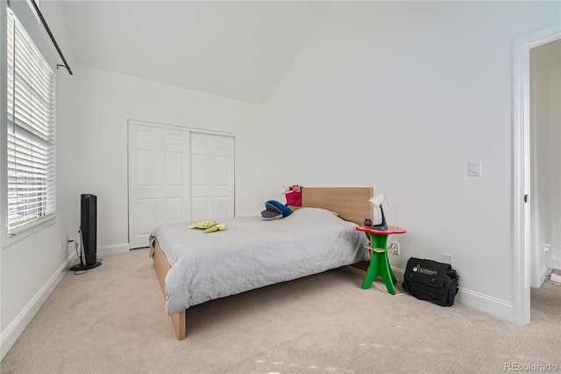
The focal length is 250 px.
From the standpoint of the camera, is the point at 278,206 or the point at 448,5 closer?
the point at 448,5

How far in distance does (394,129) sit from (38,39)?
3.21m

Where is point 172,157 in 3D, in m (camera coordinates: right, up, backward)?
(-1.73, 0.47, -3.91)

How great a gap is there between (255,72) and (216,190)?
2129mm

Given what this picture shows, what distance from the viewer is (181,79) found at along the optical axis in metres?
3.83

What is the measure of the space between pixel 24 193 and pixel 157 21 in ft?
8.20

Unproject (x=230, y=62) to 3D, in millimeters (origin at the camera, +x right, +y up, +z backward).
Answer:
(-789, 1942, -3840)

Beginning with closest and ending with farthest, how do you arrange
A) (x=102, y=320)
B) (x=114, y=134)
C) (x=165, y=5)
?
(x=102, y=320) < (x=165, y=5) < (x=114, y=134)

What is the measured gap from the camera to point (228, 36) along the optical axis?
3.46 meters

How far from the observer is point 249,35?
11.6 feet

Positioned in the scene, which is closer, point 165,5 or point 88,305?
point 88,305

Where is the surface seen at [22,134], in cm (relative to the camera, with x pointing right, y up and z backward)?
(-181, 37, -172)

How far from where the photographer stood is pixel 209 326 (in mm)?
1648

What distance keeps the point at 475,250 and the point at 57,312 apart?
3.20m

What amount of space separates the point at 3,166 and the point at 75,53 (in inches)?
102

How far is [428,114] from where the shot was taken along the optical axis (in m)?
2.23

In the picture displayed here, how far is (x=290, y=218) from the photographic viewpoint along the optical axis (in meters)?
2.93

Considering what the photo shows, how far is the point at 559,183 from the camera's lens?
102 inches

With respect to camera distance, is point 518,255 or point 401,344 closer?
point 401,344

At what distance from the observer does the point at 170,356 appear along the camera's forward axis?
1.34 metres

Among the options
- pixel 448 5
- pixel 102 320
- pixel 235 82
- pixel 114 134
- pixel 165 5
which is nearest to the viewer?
pixel 102 320

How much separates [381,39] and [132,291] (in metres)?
3.49

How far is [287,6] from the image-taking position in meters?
3.29
